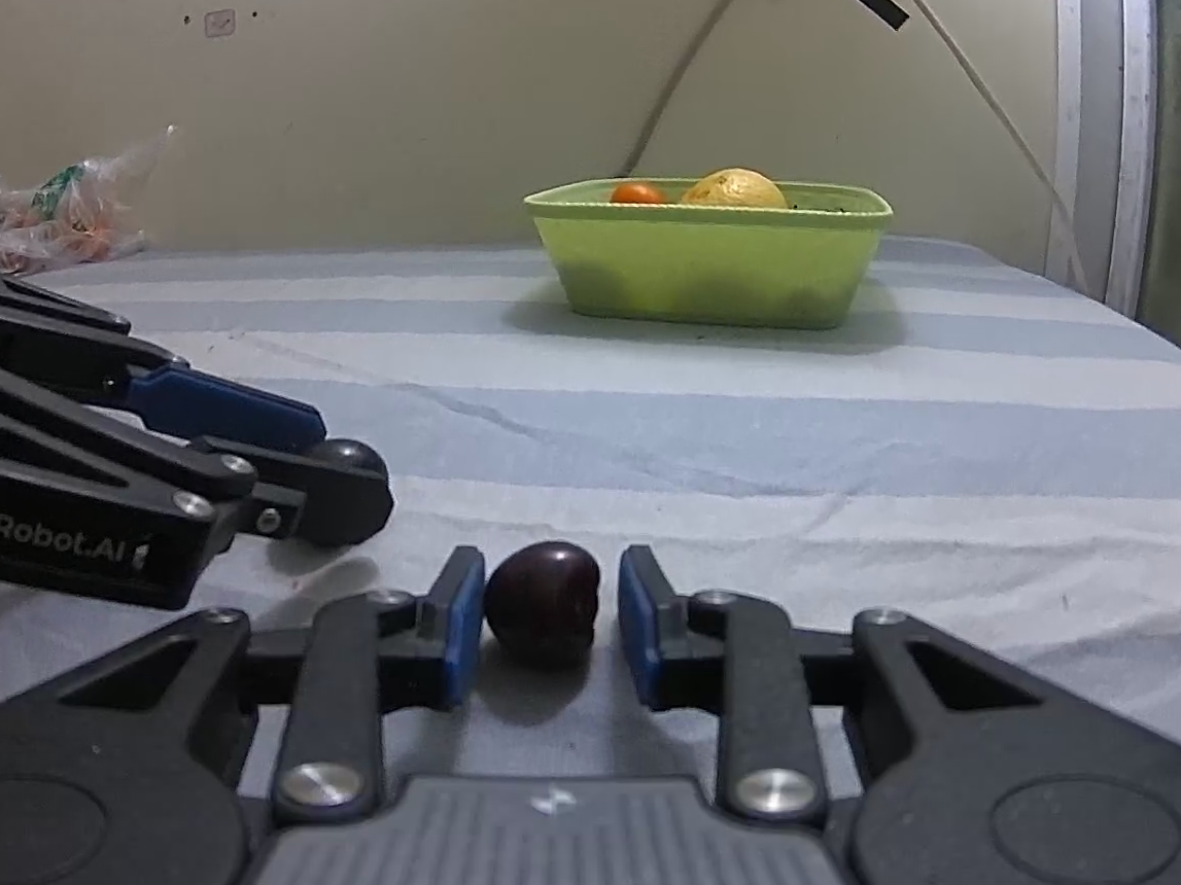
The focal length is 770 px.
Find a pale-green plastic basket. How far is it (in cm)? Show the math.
Pixel: (671, 263)
Opposite edges: (546, 247), (872, 257)
Apparent size = √((872 - 546)² + (257 - 247)²) = 326 px
True size ≈ 14.5 cm
Distance from the camera = focal length × true size / apparent size = 770 × 14.5 / 326 = 34.2 cm
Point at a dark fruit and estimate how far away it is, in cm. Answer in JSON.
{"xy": [546, 589], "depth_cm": 12.8}
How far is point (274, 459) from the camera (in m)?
0.153
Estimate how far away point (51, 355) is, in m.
0.162
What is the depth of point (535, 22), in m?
0.566
